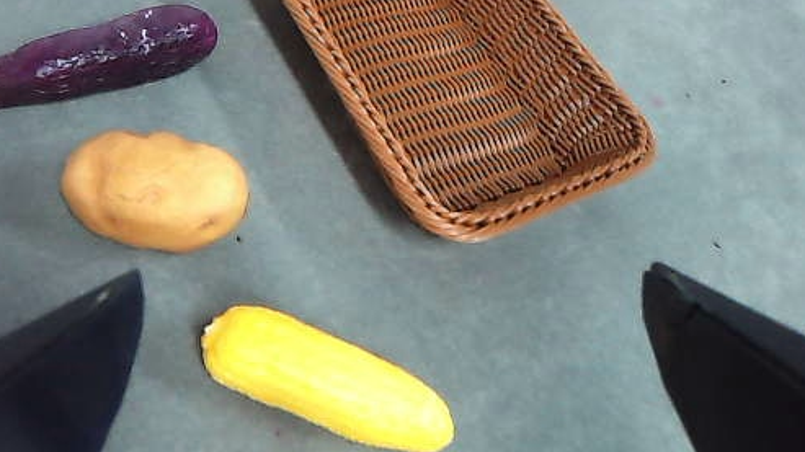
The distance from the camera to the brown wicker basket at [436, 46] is 57.2 centimetres.
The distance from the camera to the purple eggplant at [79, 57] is 43.5 centimetres.
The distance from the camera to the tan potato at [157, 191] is 37.5 centimetres.
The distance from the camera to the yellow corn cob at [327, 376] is 36.5 centimetres.
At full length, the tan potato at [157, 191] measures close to 9.4 centimetres.
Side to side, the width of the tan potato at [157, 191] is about 6.1 centimetres.
